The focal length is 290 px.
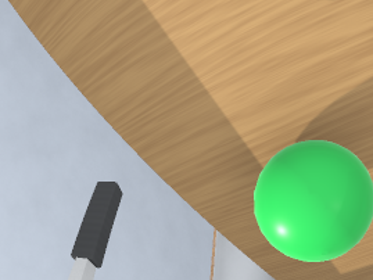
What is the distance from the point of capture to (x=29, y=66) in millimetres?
497

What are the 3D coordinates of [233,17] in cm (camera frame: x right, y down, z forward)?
(2.0, -5.7, 12.7)

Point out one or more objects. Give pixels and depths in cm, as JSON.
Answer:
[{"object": "ball", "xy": [313, 200], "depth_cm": 11.6}]

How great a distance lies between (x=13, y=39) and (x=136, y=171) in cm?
37.9

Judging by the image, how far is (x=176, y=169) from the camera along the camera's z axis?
0.633 feet

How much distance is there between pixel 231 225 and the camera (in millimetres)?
222

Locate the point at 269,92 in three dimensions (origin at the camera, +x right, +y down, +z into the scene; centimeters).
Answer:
(4.3, -2.5, 14.7)

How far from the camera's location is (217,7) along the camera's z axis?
0.126m

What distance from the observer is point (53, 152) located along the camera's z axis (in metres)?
0.481

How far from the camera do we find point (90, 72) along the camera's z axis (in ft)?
0.519

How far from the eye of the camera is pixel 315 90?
14.1cm

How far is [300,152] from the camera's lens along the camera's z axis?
131mm
